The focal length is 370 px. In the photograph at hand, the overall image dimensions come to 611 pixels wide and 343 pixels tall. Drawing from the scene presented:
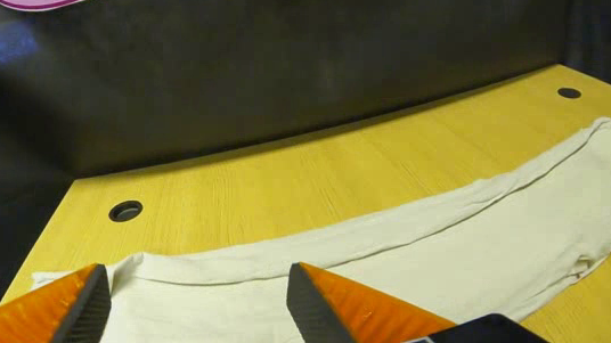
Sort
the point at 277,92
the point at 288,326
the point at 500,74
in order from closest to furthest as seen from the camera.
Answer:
the point at 288,326 → the point at 277,92 → the point at 500,74

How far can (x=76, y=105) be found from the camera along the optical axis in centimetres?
43.7

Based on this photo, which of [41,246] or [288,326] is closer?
[288,326]

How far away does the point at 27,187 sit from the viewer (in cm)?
48.7

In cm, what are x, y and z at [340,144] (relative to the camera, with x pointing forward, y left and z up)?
(58.2, -5.6, 4.8)

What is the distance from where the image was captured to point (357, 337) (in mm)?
99

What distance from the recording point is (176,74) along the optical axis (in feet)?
1.49

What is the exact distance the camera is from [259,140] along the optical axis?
584 millimetres

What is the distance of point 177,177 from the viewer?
552 mm

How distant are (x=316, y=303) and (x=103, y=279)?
0.274ft

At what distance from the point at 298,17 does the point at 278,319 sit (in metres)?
0.41

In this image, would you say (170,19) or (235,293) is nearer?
(235,293)

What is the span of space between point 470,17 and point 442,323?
612mm

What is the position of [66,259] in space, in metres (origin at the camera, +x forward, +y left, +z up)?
(0.378, 0.286, -0.141)

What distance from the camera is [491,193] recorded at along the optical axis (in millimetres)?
391

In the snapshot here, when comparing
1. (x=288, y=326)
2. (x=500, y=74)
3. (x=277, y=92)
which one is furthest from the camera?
(x=500, y=74)

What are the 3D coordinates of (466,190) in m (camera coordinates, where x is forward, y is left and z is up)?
(0.410, -0.195, -0.033)

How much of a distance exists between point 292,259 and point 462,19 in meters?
0.51

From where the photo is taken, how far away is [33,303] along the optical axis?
0.291 feet

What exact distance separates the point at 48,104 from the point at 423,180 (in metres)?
0.53

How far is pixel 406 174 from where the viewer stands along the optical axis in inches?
18.98

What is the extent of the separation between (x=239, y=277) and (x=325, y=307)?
0.791ft

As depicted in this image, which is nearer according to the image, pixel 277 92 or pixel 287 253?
pixel 287 253
